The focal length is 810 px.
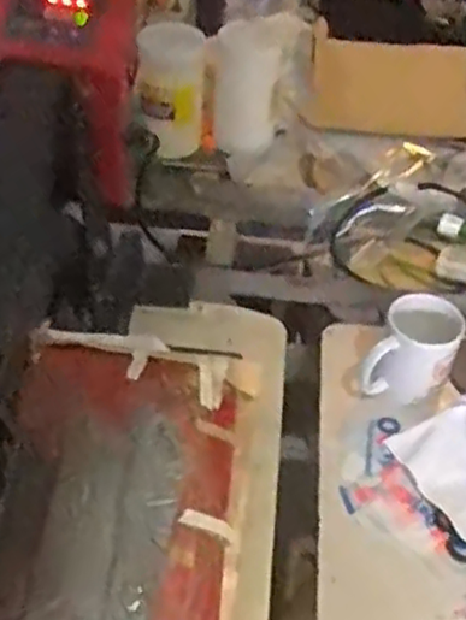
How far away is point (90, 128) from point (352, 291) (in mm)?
440

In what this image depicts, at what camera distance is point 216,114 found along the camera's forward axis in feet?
3.726

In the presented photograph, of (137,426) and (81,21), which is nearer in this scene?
(137,426)

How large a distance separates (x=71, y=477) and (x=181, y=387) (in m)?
0.125

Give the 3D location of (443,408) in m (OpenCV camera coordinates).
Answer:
(0.225, 0.106, 0.864)

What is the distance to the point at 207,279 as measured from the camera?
1.013 meters

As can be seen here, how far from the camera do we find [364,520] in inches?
30.83

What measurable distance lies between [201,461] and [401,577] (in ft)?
0.837

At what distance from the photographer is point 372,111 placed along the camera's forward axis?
53.01 inches

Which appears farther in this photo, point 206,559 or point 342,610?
point 342,610

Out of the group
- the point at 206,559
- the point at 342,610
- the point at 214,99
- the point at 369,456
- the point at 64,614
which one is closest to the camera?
the point at 64,614

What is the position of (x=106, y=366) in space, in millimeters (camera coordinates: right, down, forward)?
(-104, 47, 667)

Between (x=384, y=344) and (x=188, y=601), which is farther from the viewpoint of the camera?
(x=384, y=344)

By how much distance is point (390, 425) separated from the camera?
868 mm

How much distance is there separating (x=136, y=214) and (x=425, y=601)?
2.106ft

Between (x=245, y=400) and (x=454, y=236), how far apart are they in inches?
21.85

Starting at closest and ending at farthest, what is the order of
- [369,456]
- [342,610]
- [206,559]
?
1. [206,559]
2. [342,610]
3. [369,456]

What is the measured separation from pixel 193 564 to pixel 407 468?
335 millimetres

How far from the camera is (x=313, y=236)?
1.111 meters

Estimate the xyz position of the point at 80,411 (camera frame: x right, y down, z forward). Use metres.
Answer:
(-0.119, 0.079, 0.624)

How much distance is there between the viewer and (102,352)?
678 mm

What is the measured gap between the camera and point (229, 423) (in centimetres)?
65.6

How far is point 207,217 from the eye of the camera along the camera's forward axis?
116.9 centimetres
